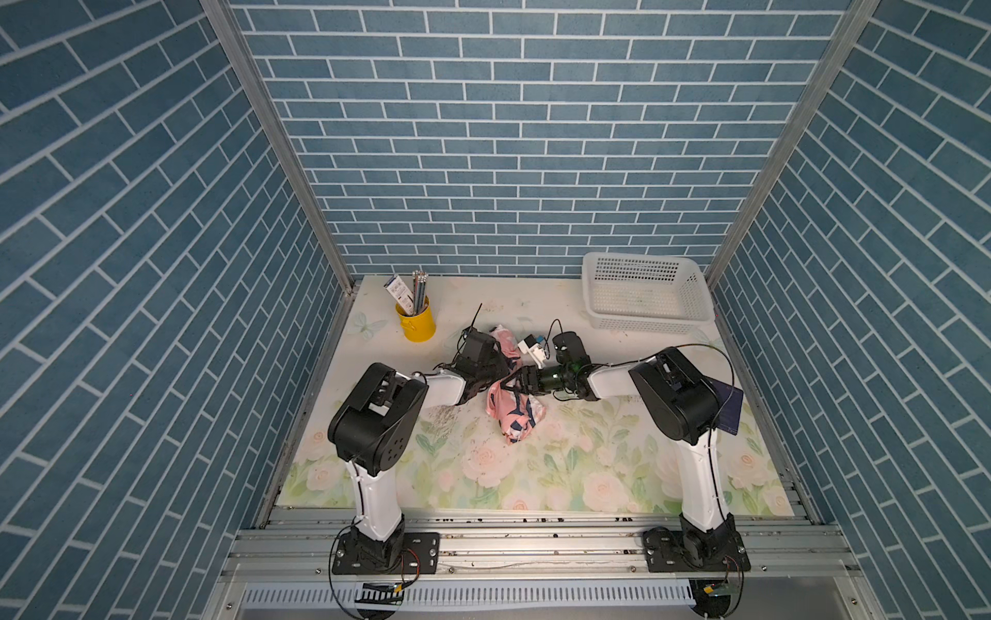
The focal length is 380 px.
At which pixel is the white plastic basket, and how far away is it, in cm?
(632, 293), 121.4 cm
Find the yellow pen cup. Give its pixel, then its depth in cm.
(419, 327), 102.3 cm
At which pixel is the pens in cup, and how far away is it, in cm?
(419, 279), 100.1 cm
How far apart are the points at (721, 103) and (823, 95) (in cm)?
20.2
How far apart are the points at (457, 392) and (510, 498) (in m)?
0.295
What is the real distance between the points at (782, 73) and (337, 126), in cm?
98.8
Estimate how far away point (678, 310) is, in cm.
116.0
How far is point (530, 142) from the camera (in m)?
0.915
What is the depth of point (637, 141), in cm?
91.1
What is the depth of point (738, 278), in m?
1.133
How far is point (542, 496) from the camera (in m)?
0.826
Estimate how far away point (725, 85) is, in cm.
82.5
